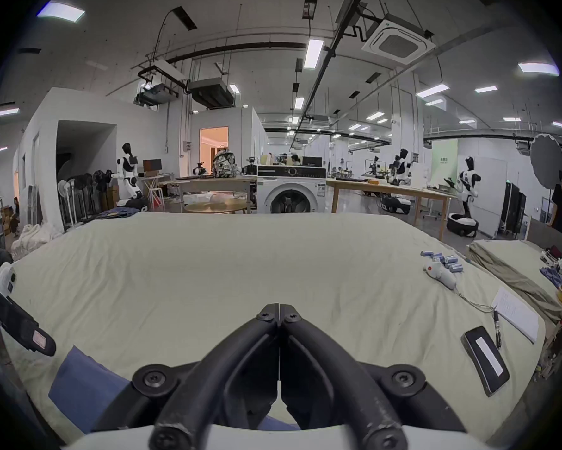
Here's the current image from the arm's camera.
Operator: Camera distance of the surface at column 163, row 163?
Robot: 5.125 m
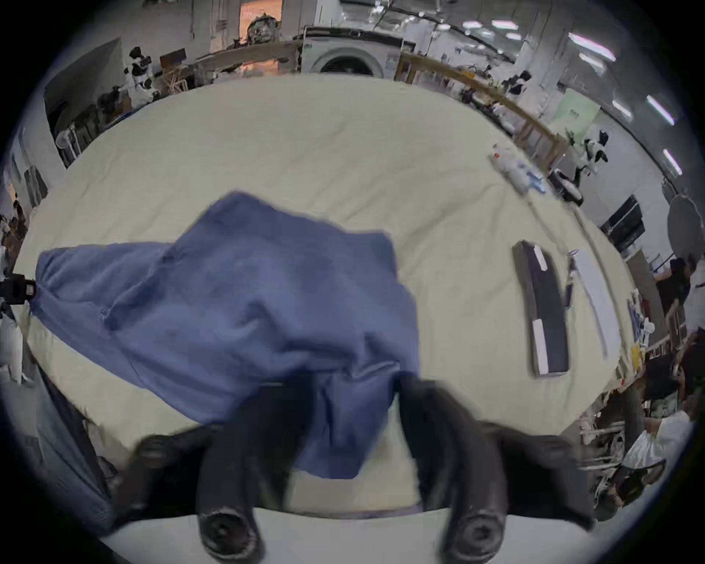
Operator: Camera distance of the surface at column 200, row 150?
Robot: 0.224 m
